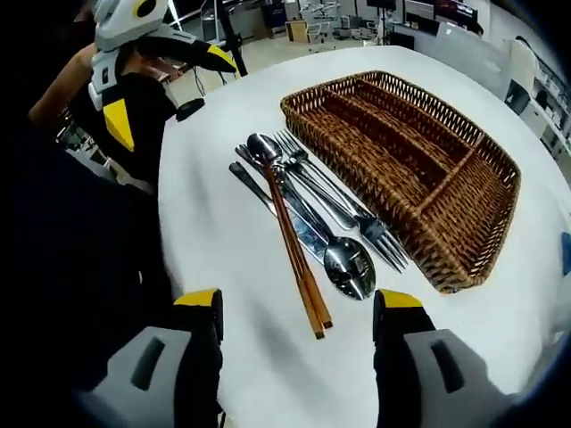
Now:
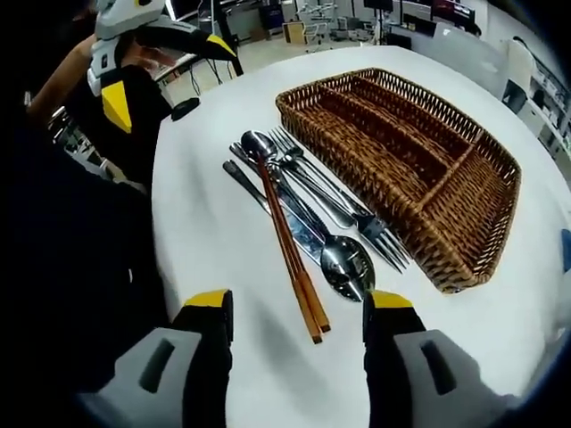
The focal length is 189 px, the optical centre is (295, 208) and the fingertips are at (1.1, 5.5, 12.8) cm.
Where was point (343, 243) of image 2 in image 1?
[346, 244]
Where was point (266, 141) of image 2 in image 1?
[271, 143]
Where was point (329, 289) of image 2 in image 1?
[332, 287]
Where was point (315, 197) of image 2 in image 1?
[319, 199]
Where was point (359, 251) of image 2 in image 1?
[360, 251]
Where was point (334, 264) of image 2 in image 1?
[336, 263]
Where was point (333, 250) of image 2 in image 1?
[336, 250]
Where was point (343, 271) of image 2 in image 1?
[345, 270]
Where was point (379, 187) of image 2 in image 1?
[381, 191]
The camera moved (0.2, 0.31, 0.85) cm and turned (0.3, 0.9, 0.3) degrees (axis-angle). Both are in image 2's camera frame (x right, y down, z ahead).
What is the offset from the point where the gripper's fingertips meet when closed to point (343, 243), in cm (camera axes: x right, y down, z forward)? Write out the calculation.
In image 1: (346, 244)
Lens distortion: small
With the camera's turn undone = (346, 244) rotated by (-0.3, -0.9, -0.3) degrees = (343, 245)
Disparity in y = 245 - 243 = 2 px, too small to triangulate
Depth by eye ~ 16.8 cm
Right of the camera ~ 4.4 cm
Down from the camera ~ 3.2 cm
From the fingertips = (right, down, depth) - fingertips = (4.4, 3.2, 16.8) - (1.1, 5.5, 12.8) = (3.3, -2.3, 4.0) cm
Is that point where the fingertips would close? no
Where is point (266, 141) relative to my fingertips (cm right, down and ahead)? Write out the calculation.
In image 1: (271, 143)
Lens distortion: small
With the camera's turn undone = (271, 143) rotated by (-0.3, -0.9, -0.3) degrees = (268, 144)
Disparity in y = 144 - 141 = 3 px, too small to triangulate
Depth by eye ~ 25.4 cm
Right of the camera ~ -4.2 cm
Down from the camera ~ -9.6 cm
From the fingertips = (right, down, depth) - fingertips = (-4.2, -9.6, 25.4) - (1.1, 5.5, 12.8) = (-5.3, -15.1, 12.6) cm
Is that point where the fingertips would close? no
